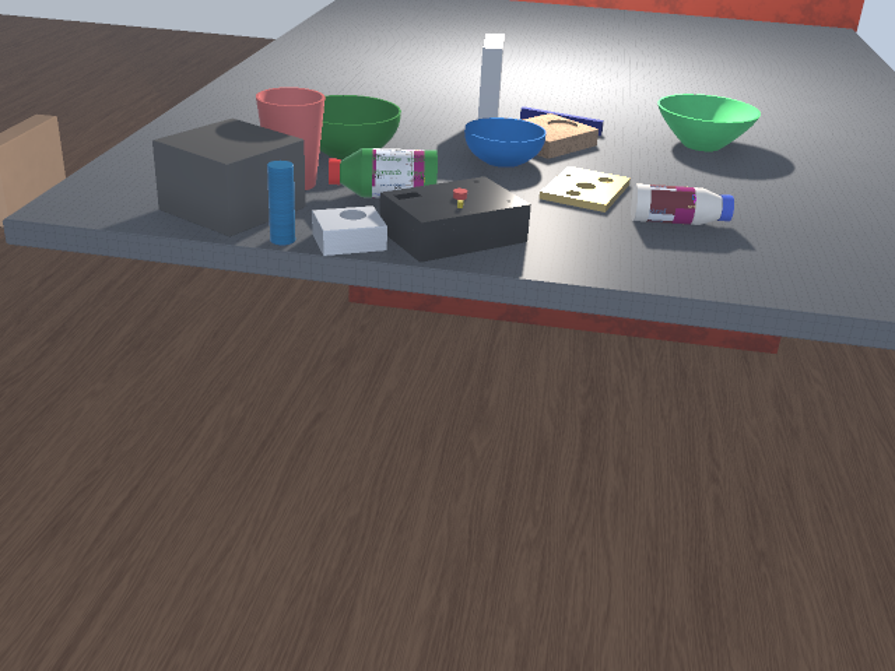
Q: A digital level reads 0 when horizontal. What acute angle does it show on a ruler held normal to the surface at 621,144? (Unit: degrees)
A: 90 deg
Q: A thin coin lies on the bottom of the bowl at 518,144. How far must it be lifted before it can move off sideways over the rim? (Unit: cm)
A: 3.9 cm
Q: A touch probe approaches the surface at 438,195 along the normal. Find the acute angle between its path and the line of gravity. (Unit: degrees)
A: 0 deg
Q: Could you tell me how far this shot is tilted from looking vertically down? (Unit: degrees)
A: 61 deg
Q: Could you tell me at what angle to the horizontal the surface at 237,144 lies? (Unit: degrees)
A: 0 deg
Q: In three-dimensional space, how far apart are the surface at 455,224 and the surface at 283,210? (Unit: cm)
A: 17.8 cm
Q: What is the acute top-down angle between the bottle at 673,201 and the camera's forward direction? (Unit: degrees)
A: 89 deg
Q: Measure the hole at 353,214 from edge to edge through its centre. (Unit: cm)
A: 2.9 cm
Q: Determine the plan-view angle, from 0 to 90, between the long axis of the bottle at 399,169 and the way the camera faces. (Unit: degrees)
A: 86 deg
